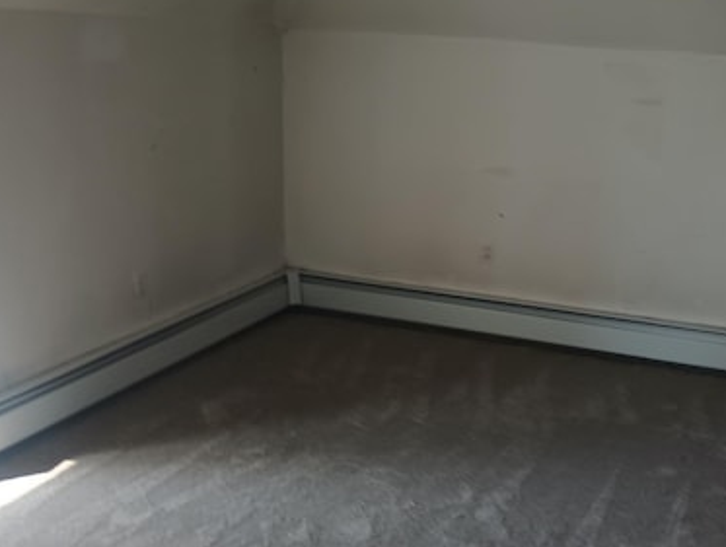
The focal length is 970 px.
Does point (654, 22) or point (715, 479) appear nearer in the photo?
point (715, 479)

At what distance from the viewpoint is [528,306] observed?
4.34 meters

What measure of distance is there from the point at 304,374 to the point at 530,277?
3.69ft

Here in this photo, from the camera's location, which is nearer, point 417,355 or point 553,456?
point 553,456

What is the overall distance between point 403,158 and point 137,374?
1564 millimetres

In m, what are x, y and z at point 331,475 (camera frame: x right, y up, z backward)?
(-0.10, -0.64, -3.17)

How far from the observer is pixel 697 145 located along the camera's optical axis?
3880mm

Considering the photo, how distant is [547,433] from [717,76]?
5.23 ft

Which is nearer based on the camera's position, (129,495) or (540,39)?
(129,495)

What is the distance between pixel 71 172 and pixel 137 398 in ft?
2.89

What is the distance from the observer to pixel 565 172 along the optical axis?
4200 mm

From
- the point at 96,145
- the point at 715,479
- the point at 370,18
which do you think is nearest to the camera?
the point at 715,479

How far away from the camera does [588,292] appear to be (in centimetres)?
426

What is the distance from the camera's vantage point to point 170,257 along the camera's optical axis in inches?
163

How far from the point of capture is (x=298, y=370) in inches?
160

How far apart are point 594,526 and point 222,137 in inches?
94.8

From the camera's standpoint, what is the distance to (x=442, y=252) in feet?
15.0

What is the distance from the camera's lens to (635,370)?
4.00 meters

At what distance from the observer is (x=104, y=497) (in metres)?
3.07

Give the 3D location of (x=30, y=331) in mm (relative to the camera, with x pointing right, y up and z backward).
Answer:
(-1134, -196, -3484)

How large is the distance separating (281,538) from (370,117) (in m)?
2.33

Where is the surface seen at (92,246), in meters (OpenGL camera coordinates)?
(-0.99, 0.10, -3.72)

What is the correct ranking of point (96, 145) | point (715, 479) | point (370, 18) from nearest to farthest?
1. point (715, 479)
2. point (96, 145)
3. point (370, 18)
